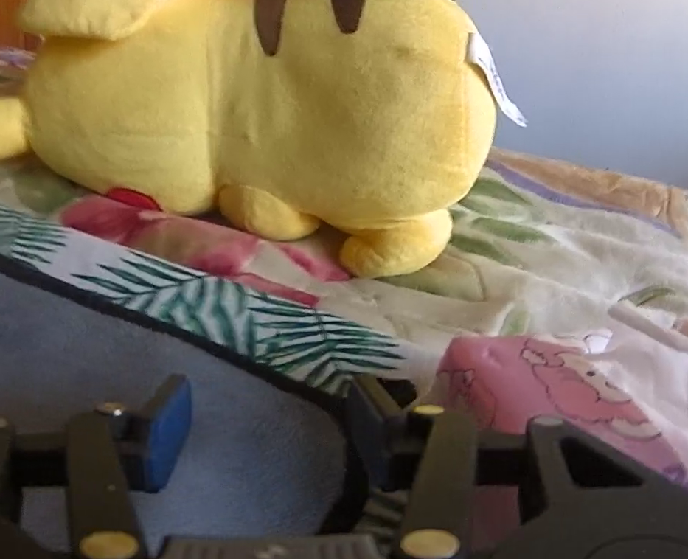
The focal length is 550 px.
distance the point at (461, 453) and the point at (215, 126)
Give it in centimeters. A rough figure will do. Approx. 33 cm
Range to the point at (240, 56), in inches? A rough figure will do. Approx. 14 in
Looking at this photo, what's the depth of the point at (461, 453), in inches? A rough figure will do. Approx. 3 in
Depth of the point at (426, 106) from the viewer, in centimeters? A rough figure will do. Approx. 33 cm
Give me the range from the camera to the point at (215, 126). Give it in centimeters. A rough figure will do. Approx. 37 cm
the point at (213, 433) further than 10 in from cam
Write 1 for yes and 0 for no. 0
